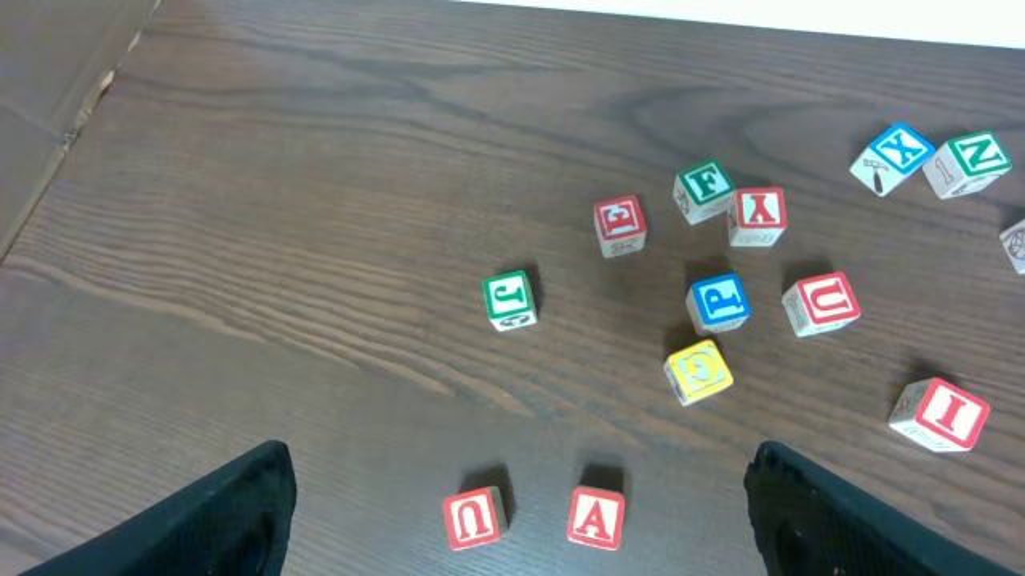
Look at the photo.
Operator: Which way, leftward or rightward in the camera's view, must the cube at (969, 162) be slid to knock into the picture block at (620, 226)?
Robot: leftward
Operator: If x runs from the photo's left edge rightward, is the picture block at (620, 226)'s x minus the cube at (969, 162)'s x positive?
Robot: no
